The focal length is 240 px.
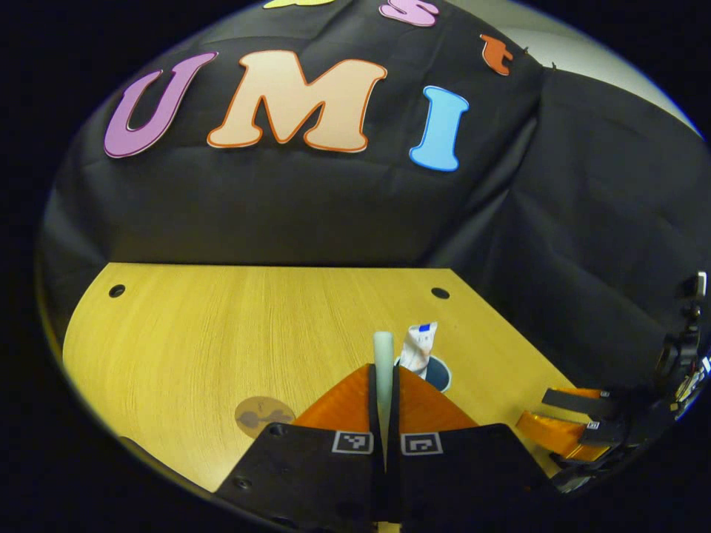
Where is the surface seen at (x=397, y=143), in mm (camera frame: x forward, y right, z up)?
(528, 96, 361)

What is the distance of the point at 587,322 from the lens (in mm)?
516

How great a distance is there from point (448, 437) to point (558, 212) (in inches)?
36.97

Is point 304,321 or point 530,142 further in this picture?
point 530,142

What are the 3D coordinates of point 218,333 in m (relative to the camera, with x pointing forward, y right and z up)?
(0.353, -0.245, -0.129)

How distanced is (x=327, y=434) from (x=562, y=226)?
37.64 inches

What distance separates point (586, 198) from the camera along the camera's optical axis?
510 mm

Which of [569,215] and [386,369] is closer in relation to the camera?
[386,369]

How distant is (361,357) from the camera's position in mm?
378

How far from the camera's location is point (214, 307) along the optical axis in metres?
0.411

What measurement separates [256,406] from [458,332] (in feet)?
1.577

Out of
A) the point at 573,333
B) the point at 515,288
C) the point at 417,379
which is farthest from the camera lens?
the point at 515,288

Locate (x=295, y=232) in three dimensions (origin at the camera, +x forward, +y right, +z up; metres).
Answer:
(0.580, -0.154, 0.098)

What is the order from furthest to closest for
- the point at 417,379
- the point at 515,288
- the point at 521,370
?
the point at 515,288, the point at 521,370, the point at 417,379

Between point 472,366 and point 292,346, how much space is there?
0.369 metres

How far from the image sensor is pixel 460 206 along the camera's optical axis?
0.727 m

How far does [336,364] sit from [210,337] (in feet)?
0.740

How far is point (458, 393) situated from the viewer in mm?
339

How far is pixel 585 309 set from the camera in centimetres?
53.2

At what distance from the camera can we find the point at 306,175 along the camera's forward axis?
1.657 feet

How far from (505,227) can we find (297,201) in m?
0.800

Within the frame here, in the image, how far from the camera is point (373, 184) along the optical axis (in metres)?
0.578
